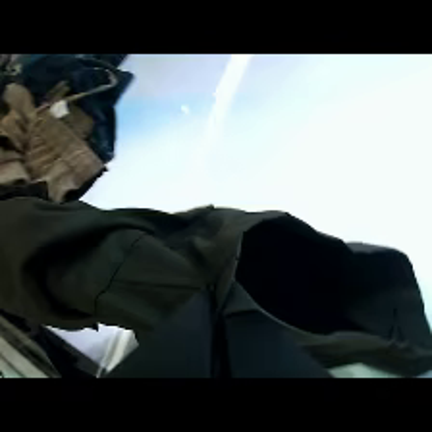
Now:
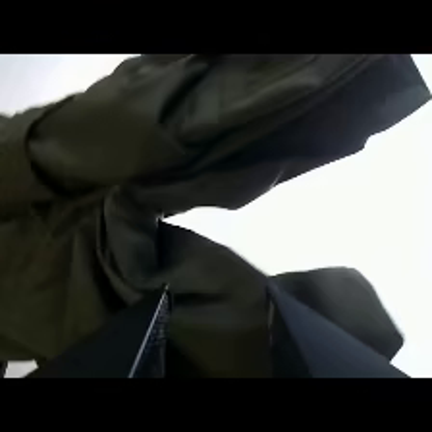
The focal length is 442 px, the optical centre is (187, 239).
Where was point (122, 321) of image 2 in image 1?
on the gripper
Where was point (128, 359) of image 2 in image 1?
on the gripper
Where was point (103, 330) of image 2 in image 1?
on the gripper
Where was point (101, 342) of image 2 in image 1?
on the gripper
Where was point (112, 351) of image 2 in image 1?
on the gripper
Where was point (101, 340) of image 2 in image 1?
on the gripper
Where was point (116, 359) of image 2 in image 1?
on the gripper
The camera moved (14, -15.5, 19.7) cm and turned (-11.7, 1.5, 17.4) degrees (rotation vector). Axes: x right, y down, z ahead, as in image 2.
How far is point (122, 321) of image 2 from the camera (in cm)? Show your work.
In image 1: it moves with the camera, so can't triangulate
Estimated depth ≈ 13.5 cm
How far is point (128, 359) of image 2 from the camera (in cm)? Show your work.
In image 1: it moves with the camera, so can't triangulate
Estimated depth ≈ 11.5 cm
